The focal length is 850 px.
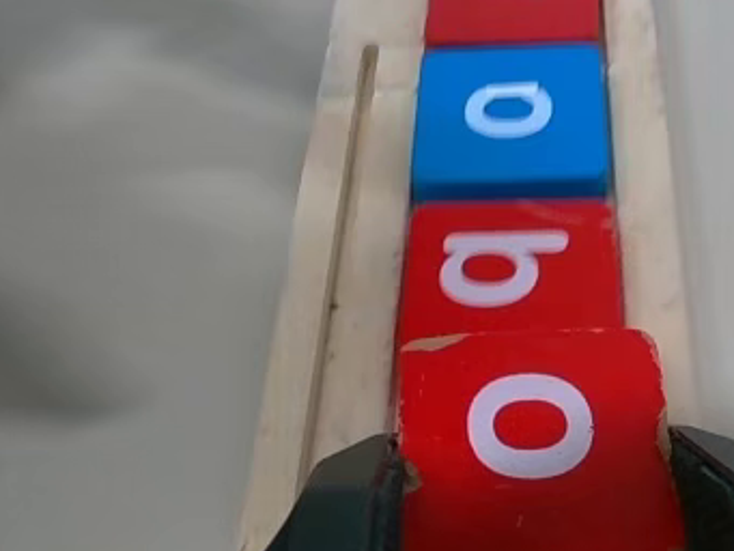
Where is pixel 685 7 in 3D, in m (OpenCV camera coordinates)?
(0.064, -0.053, 0.170)

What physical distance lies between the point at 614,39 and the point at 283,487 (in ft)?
0.35

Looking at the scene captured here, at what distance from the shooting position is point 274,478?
123mm

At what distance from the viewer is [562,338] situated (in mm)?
100

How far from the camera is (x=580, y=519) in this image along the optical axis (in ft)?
0.28

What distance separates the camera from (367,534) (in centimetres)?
7.2

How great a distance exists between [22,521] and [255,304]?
49 mm

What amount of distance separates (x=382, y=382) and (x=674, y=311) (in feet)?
0.15

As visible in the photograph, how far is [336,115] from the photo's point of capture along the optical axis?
162 millimetres

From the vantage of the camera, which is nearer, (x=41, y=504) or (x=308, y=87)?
(x=41, y=504)

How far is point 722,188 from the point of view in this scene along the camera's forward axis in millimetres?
141

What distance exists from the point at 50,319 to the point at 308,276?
0.04m

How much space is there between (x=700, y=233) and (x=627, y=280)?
0.02 metres

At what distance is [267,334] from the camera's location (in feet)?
0.46

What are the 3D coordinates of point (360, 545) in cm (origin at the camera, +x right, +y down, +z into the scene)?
(-0.1, 2.3, 7.0)

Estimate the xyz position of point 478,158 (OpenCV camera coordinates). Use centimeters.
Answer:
(1.8, -1.9, 13.9)

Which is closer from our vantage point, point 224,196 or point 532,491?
point 532,491

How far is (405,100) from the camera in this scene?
16.1 cm

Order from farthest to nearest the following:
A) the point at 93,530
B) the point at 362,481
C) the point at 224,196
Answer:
the point at 224,196
the point at 93,530
the point at 362,481

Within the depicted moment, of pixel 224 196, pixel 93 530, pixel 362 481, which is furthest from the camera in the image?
pixel 224 196

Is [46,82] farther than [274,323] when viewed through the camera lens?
Yes

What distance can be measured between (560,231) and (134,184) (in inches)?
3.25

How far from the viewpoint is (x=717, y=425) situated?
11.6 centimetres
